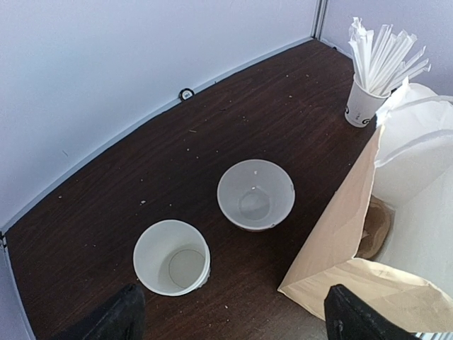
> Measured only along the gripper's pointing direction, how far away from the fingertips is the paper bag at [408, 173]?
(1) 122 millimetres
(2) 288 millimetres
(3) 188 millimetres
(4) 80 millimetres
(3) 188 millimetres
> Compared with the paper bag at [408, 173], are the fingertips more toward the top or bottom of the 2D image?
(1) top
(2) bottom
(2) bottom
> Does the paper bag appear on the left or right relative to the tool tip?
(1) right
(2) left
(1) right
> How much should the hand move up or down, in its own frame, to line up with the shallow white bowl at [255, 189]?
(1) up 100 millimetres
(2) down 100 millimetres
(2) down 100 millimetres
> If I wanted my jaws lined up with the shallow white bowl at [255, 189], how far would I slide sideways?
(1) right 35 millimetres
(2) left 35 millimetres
(1) right 35 millimetres
